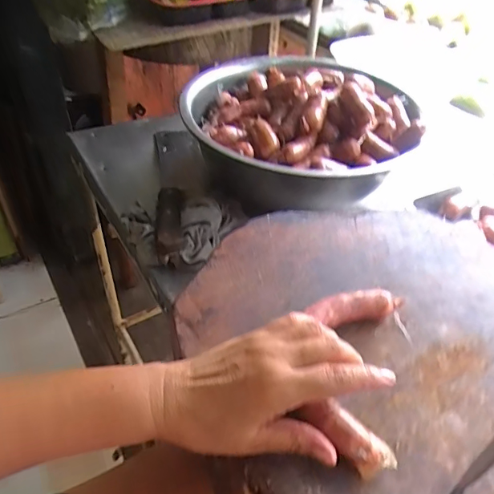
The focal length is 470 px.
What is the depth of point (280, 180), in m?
0.654
